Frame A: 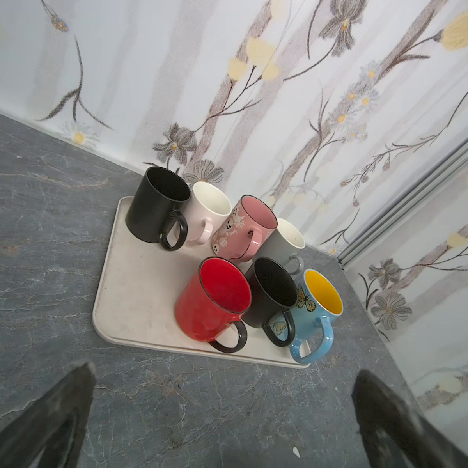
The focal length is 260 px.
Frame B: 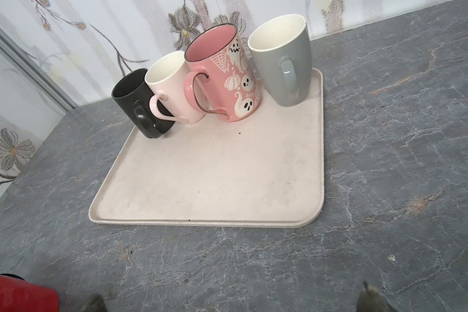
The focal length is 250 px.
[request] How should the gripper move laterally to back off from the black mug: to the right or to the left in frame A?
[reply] right
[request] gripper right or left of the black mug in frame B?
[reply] right
